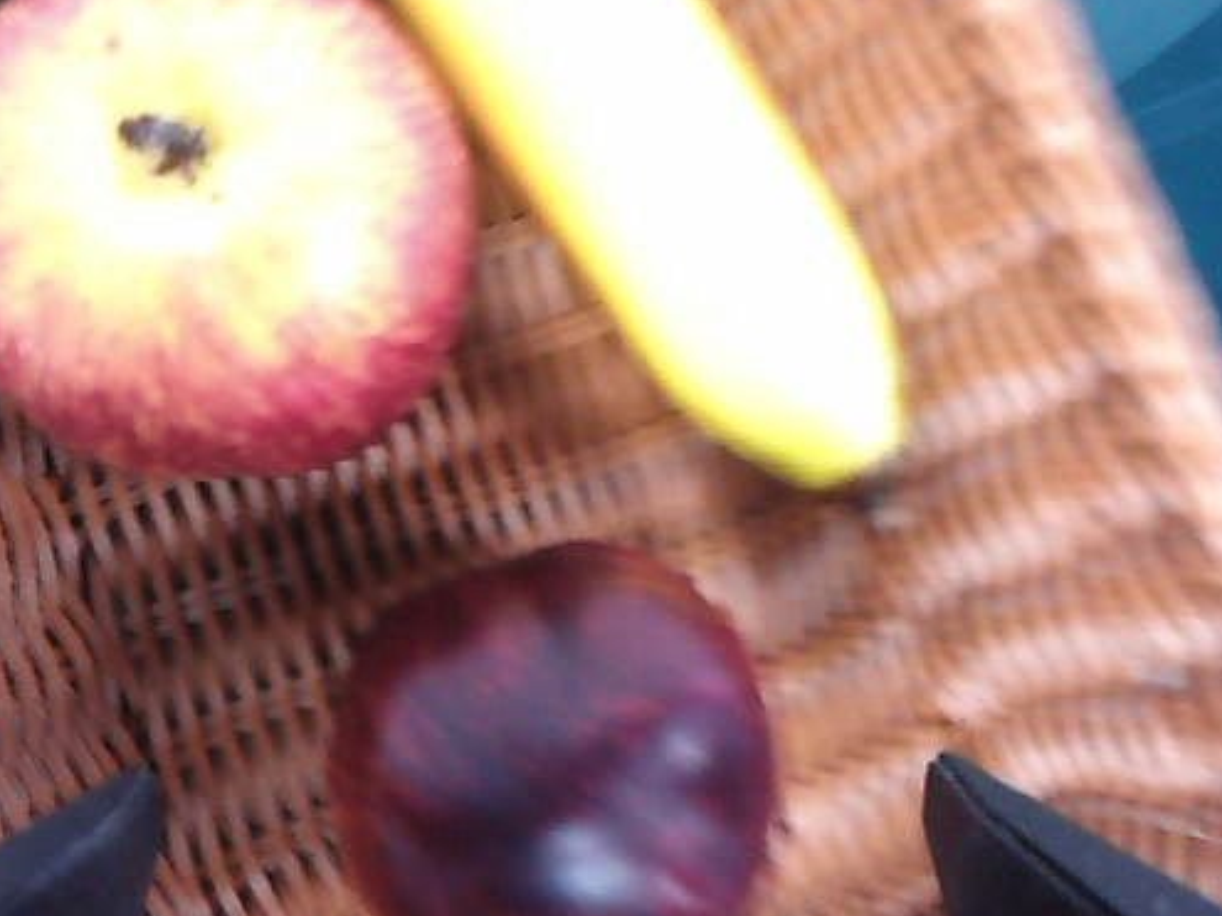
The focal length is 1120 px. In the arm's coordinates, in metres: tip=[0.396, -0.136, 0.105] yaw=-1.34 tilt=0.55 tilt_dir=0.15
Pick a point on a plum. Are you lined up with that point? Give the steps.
Plum: pixel (554, 766)
Going straight down, the gripper lands at: (555, 791)
Error right in the picture ≈ 0.001 m
Error up in the picture ≈ 0.003 m
Picture right, in the arm's axes = (cos(yaw), sin(yaw)) = (cos(-1.34), sin(-1.34)) = (0.229, -0.973)
Picture up, in the arm's axes = (-sin(yaw), cos(yaw)) = (0.973, 0.229)
Move = error right × picture right + error up × picture up = 0.001 × (0.229, -0.973) + 0.003 × (0.973, 0.229) = (0.003, 0.000) m
New position = tip + move = (0.396, -0.136) + (0.003, 0.000) = (0.399, -0.136) m
Distance to move = √(0.003² + 0.000²) = 0.003 m
Lined up (within 0.02 m)? 0.003 < 0.02, so yes
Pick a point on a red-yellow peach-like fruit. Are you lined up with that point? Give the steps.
Red-yellow peach-like fruit: pixel (196, 198)
Going straight down, the gripper lands at: (555, 791)
Error right in the picture ≈ -0.040 m
Error up in the picture ≈ 0.066 m
Picture right, in the arm's axes = (cos(yaw), sin(yaw)) = (cos(-1.34), sin(-1.34)) = (0.229, -0.973)
Picture up, in the arm's axes = (-sin(yaw), cos(yaw)) = (0.973, 0.229)
Move = error right × picture right + error up × picture up = -0.040 × (0.229, -0.973) + 0.066 × (0.973, 0.229) = (0.055, 0.054) m
New position = tip + move = (0.396, -0.136) + (0.055, 0.054) = (0.451, -0.082) m
Distance to move = √(0.055² + 0.054²) = 0.077 m
Lined up (within 0.02 m)? 0.077 ≥ 0.02, so no
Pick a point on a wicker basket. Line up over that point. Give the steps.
Wicker basket: pixel (1023, 549)
Going straight down, the gripper lands at: (555, 791)
Error right in the picture ≈ 0.074 m
Error up in the picture ≈ 0.034 m
Picture right, in the arm's axes = (cos(yaw), sin(yaw)) = (cos(-1.34), sin(-1.34)) = (0.229, -0.973)
Picture up, in the arm's axes = (-sin(yaw), cos(yaw)) = (0.973, 0.229)
Move = error right × picture right + error up × picture up = 0.074 × (0.229, -0.973) + 0.034 × (0.973, 0.229) = (0.050, -0.064) m
New position = tip + move = (0.396, -0.136) + (0.050, -0.064) = (0.446, -0.200) m
Distance to move = √(0.050² + (-0.064)²) = 0.081 m
Lined up to begin with (within 0.02 m)? 0.081 ≥ 0.02, so no
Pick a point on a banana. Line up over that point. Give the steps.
Banana: pixel (640, 176)
Going straight down, the gripper lands at: (555, 791)
Error right in the picture ≈ 0.014 m
Error up in the picture ≈ 0.084 m
Picture right, in the arm's axes = (cos(yaw), sin(yaw)) = (cos(-1.34), sin(-1.34)) = (0.229, -0.973)
Picture up, in the arm's axes = (-sin(yaw), cos(yaw)) = (0.973, 0.229)
Move = error right × picture right + error up × picture up = 0.014 × (0.229, -0.973) + 0.084 × (0.973, 0.229) = (0.085, 0.006) m
New position = tip + move = (0.396, -0.136) + (0.085, 0.006) = (0.481, -0.130) m
Distance to move = √(0.085² + 0.006²) = 0.085 m
Lined up to begin with (within 0.02 m)? 0.085 ≥ 0.02, so no
